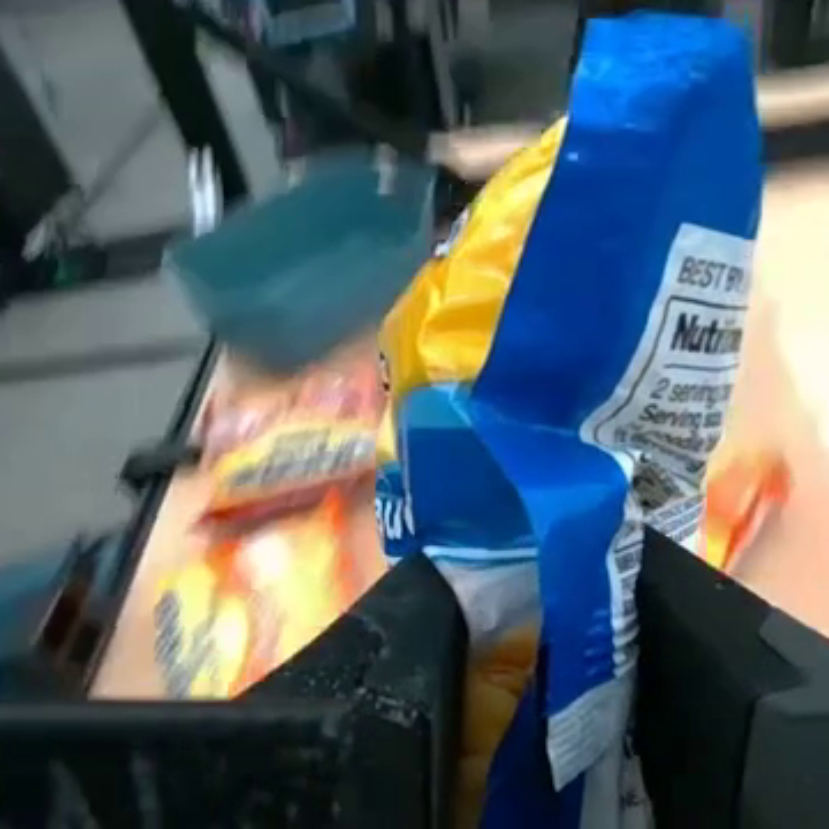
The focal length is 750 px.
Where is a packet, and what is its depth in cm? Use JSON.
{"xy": [565, 330], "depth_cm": 8.1}
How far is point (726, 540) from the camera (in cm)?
34.9
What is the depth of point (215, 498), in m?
0.445
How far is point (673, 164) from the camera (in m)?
0.079
